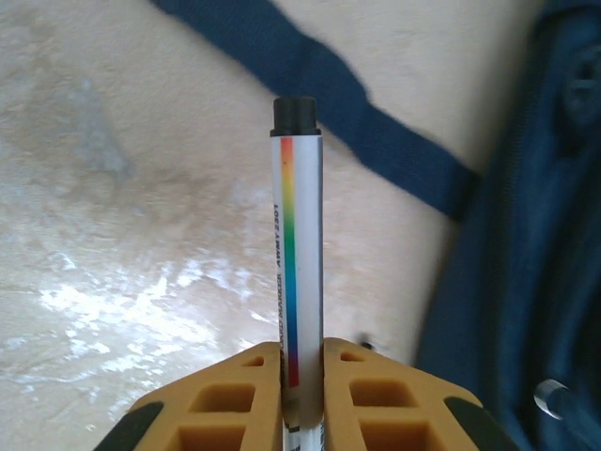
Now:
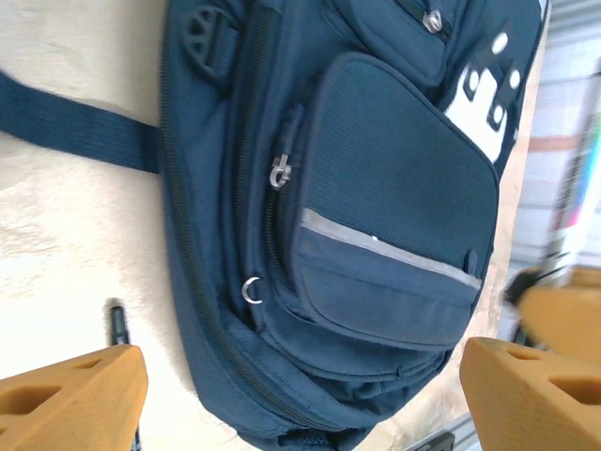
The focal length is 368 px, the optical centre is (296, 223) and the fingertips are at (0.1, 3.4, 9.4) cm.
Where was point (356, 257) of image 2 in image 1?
out of view
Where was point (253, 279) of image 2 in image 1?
[555, 385]
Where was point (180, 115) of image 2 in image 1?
[525, 166]
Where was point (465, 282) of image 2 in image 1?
out of view
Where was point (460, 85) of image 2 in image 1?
out of view
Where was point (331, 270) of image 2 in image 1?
out of view
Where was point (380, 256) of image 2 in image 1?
out of view
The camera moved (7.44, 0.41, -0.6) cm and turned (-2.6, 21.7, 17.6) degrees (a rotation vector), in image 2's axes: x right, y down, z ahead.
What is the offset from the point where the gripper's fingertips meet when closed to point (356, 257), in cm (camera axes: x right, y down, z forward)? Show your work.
In image 1: out of view, so can't triangulate
Depth ≈ 19.9 cm
Right of the camera = (x − centre x) × depth / focal length = (356 − 296) × 19.9 / 368 = 3.2 cm
Down from the camera = (y − centre y) × depth / focal length = (257 − 223) × 19.9 / 368 = 1.8 cm
Offset = (right, down, depth) − fingertips = (3.2, 1.8, 19.9) − (0.1, 3.4, 9.4) = (3.1, -1.6, 10.5) cm
Would closing now pinch that exact spot? no
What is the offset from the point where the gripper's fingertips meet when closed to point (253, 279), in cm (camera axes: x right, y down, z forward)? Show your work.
In image 1: (555, 385)
Lens distortion: small
With the camera's turn undone = (555, 385) rotated by (2.6, -21.7, -17.6) degrees = (409, 289)
Shift in x = 409 − 253 = 156 px
Pixels from centre = 409 − 296 = 113 px
Depth = (focal length × move right − pixels from centre × move ahead) / shift = (368 × 7.44 − 113 × (-0.6)) / 156 = (2737.92 − (-67.8)) / 156 = 2805.72 / 156 = 18.0 cm
Right of the camera = (x − centre x) × depth / focal length = (253 − 296) × 18.0 / 368 = -2.1 cm
Down from the camera = (y − centre y) × depth / focal length = (279 − 223) × 18.0 / 368 = 2.7 cm
Offset = (right, down, depth) − fingertips = (-2.1, 2.7, 18.0) − (0.1, 3.4, 9.4) = (-2.2, -0.7, 8.6) cm
Would closing now pinch that exact spot? no
